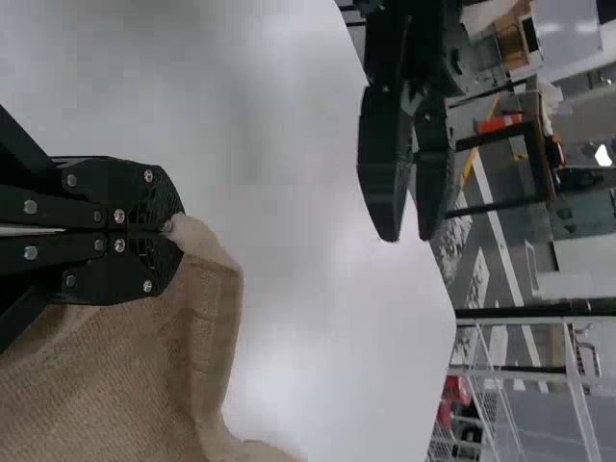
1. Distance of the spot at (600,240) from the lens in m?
7.358 m.
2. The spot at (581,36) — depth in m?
4.209 m.
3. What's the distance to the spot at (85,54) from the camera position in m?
0.239 m.
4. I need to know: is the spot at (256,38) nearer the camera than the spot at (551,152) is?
Yes.
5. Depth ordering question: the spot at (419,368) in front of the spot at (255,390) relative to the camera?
No.
